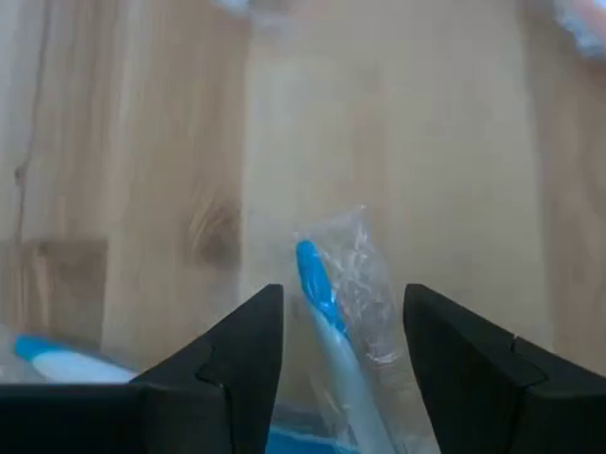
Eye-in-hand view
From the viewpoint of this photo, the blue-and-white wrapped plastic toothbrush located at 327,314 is five inches away.
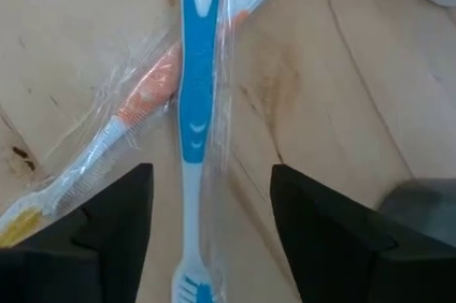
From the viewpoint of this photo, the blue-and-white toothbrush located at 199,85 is five inches away.
